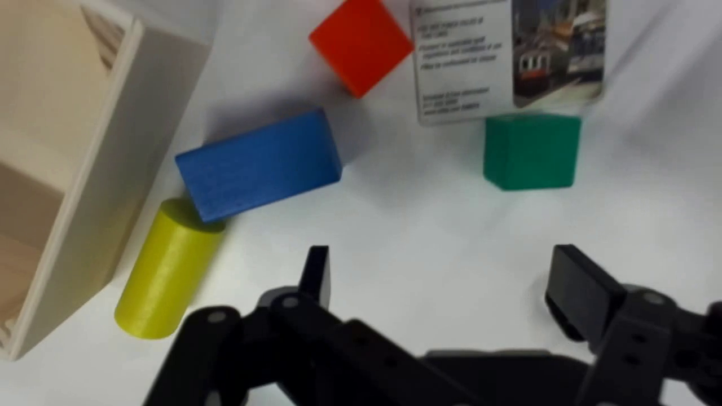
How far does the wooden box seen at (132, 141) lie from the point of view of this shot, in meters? Maybe 0.155m.
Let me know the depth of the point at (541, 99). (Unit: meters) It's about 0.188m away.
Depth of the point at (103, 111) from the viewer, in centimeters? Looks like 12.9cm.
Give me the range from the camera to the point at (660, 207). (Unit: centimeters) Somewhere near 20.7cm.
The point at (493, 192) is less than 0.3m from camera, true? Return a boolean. True
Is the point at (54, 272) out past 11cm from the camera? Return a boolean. True
